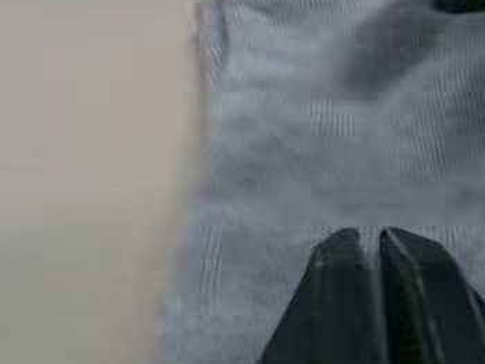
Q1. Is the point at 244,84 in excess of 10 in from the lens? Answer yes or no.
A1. no

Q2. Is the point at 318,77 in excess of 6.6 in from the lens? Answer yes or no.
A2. no

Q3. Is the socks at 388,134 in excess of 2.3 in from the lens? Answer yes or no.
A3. yes

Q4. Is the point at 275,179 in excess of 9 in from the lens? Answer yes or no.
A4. no

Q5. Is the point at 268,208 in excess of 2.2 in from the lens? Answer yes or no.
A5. yes

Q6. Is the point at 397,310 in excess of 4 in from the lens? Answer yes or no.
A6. no

